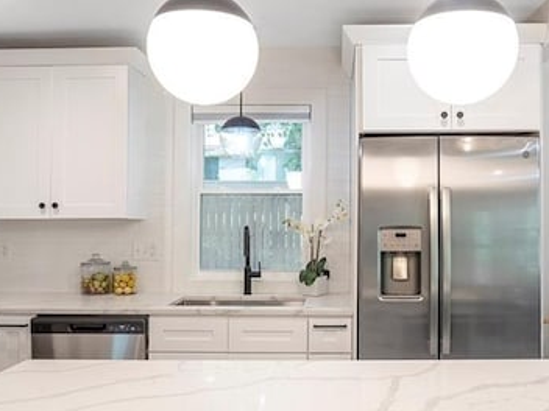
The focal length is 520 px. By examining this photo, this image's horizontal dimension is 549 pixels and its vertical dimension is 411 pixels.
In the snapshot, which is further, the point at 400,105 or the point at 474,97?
the point at 400,105

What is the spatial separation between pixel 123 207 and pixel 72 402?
196cm

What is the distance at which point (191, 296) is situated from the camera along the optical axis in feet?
11.1

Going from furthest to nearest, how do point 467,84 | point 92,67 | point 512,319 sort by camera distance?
point 92,67 > point 512,319 > point 467,84

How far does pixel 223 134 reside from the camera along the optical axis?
3.51 meters

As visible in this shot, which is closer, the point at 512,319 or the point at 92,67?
the point at 512,319

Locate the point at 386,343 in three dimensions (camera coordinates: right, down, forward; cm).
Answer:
(58, 71, 263)

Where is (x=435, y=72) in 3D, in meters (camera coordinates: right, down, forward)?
(0.36, -0.30, 1.15)

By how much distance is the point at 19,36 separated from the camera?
3367mm

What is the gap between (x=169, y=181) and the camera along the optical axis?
3542mm

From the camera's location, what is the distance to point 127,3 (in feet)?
9.30

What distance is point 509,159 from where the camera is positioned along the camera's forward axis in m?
2.60

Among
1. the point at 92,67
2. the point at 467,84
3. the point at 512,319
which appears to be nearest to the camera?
the point at 467,84

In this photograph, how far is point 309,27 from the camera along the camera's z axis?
3069 millimetres

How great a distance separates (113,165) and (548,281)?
2.78 m

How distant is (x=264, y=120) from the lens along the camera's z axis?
11.5 feet

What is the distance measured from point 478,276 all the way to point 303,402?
163 cm

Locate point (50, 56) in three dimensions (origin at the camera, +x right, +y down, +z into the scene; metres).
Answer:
(-1.30, -0.87, 3.25)

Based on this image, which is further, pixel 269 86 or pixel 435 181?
pixel 269 86

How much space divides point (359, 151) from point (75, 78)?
1.75 metres

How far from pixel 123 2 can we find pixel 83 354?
1849 millimetres

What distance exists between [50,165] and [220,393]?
92.0 inches

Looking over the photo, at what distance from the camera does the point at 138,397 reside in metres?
1.33
